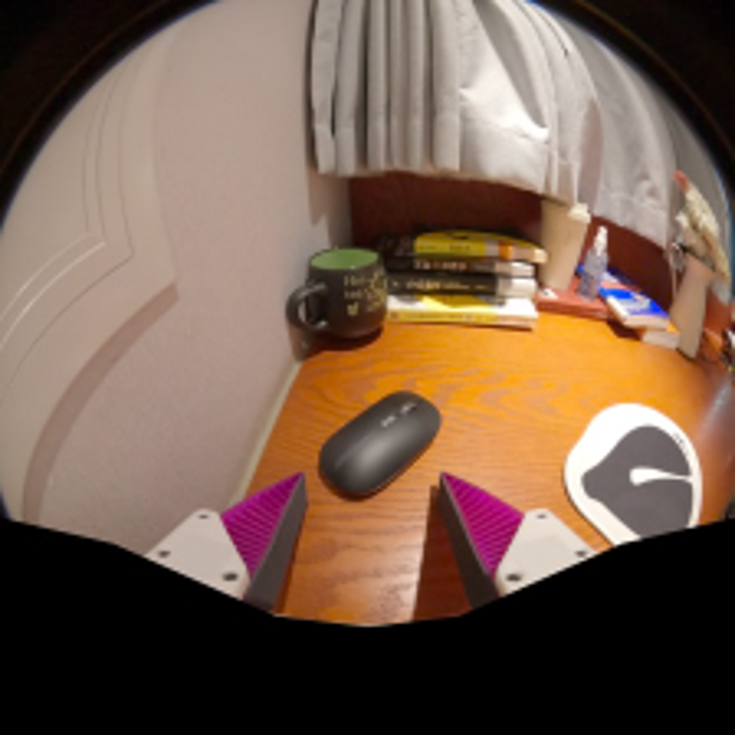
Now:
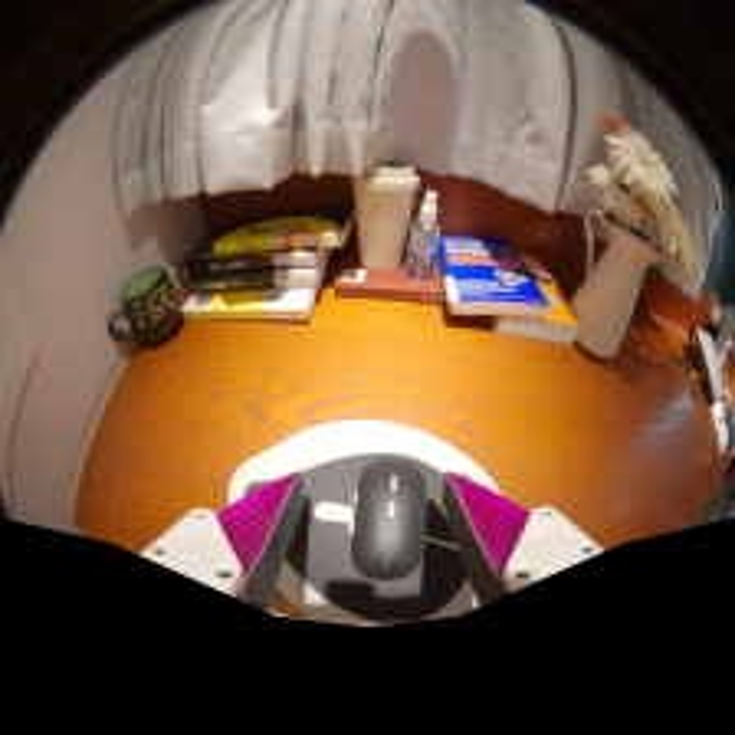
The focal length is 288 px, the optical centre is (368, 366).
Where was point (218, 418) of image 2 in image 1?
[510, 420]
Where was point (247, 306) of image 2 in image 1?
[475, 309]
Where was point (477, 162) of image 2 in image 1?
[606, 205]
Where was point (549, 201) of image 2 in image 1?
[663, 240]
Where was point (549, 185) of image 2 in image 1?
[663, 228]
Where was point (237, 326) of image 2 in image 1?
[463, 330]
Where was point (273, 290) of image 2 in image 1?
[494, 297]
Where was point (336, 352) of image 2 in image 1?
[571, 355]
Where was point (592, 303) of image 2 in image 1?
[684, 315]
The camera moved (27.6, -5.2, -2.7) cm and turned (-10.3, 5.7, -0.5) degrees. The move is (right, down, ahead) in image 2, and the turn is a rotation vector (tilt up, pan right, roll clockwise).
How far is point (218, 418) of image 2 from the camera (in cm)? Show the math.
In image 1: (510, 420)
Lens distortion: too large to triangulate
Depth by eye ≈ 28.7 cm
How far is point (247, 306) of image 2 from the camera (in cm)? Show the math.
In image 1: (475, 309)
Lens distortion: too large to triangulate
Depth by eye ≈ 37.5 cm
